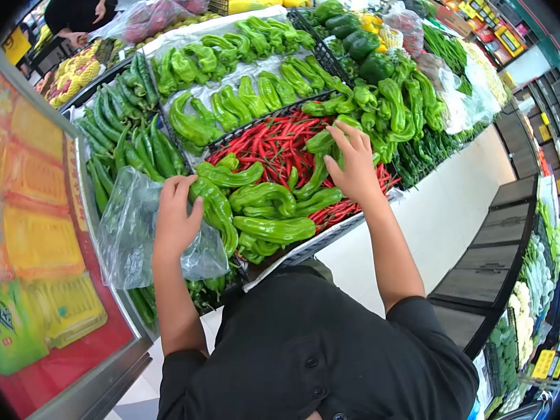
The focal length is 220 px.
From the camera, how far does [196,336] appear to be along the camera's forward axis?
315mm

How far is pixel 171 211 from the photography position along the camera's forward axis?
32.8cm

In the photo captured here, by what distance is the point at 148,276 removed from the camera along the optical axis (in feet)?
1.157

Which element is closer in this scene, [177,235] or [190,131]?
[177,235]

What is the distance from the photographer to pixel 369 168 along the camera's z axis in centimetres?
36.3

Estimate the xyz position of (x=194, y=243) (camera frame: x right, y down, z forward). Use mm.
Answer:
(-179, 69, 424)

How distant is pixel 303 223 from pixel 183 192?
26.5 centimetres

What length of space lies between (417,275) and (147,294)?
568mm

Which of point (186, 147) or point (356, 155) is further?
point (186, 147)

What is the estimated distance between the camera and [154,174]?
1.271ft

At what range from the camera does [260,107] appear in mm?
531

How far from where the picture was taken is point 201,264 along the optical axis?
1.351ft

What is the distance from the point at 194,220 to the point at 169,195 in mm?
63

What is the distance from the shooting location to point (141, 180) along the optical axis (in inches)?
12.55

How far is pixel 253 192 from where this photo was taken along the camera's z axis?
17.62 inches

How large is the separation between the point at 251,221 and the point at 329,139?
0.766 ft

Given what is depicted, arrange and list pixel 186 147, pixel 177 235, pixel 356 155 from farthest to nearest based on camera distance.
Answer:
pixel 186 147, pixel 356 155, pixel 177 235

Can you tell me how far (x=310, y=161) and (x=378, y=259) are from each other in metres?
0.273

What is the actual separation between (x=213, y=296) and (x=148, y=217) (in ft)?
0.883

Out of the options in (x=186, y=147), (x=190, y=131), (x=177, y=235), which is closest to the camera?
(x=177, y=235)

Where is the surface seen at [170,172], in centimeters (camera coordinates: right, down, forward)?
(-23.5, -8.2, 41.6)

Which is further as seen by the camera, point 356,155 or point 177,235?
point 356,155

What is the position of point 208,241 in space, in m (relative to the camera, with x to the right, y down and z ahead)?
(-0.149, 0.065, 0.426)
